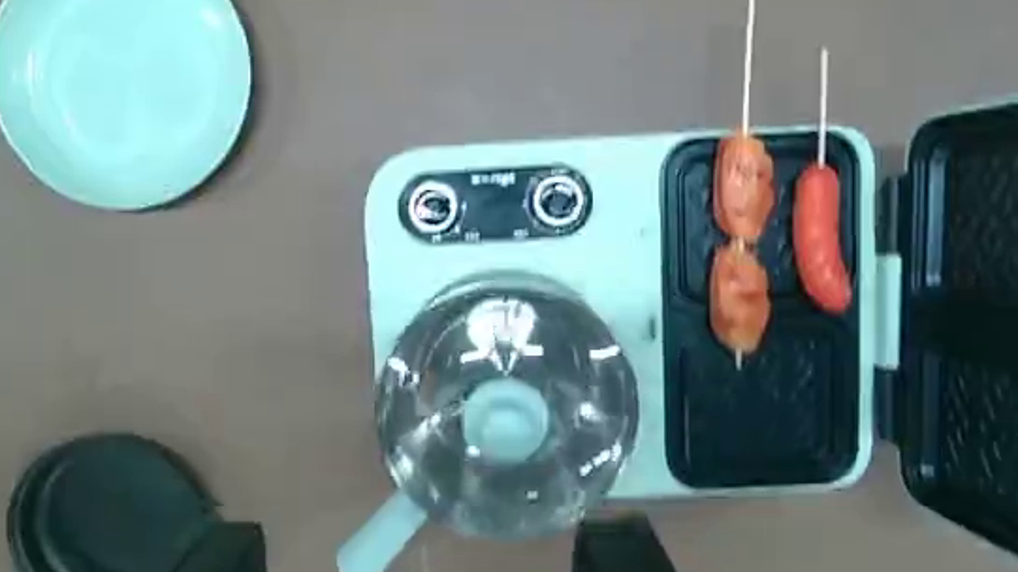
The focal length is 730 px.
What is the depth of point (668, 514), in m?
0.586
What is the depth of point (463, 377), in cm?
42.0
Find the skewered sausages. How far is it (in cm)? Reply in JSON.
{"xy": [740, 296], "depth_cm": 48.7}
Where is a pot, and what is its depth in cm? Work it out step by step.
Pixel: (505, 409)
Edge pixels: (375, 414), (619, 468)
Size in the image = √((619 − 375)² + (468 − 414)²) = 250 px
Actual size ≈ 15.1 cm
Depth = focal length × actual size ÷ size in the image = 730 × 15.1 ÷ 250 = 44.1 cm
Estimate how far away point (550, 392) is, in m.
0.423
